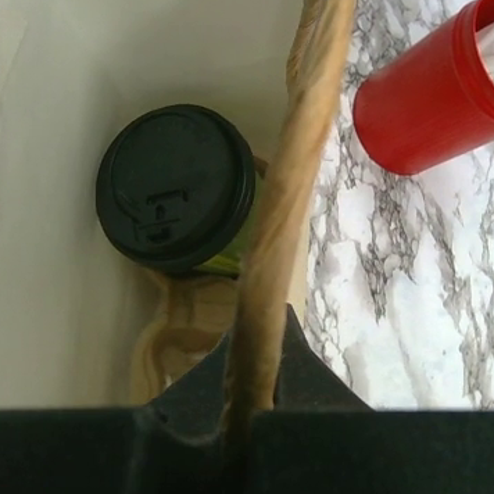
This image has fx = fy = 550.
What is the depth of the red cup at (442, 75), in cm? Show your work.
Real size ≈ 9.7 cm
Edges: (426, 37), (473, 147)
Size in the image = √((473 - 426)² + (147 - 37)²) = 120 px
Depth = focal length × real size / size in the image = 550 × 9.7 / 120 = 44.5 cm
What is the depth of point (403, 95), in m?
0.452
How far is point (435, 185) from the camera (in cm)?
54.7
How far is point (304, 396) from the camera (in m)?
0.085
